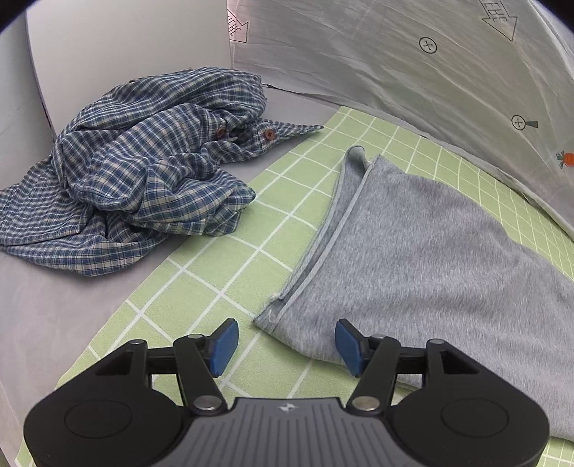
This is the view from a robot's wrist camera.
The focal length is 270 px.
Out of the crumpled blue plaid shirt near 144,172 and the surface at 212,449, which one is the farther away?
Answer:
crumpled blue plaid shirt near 144,172
So how far away from us is the green grid mat near 201,273 in this picture? In cm, please. Leave out the unit.
Answer:
18.6
Depth of the surface at 214,254 from the viewer? In cm, please. Leave out the unit.
Answer:
19.7
How much more distant from the viewpoint is the surface at 189,160 than the surface at 283,299? In cm, please. Leave out the unit.
Answer:
2.9
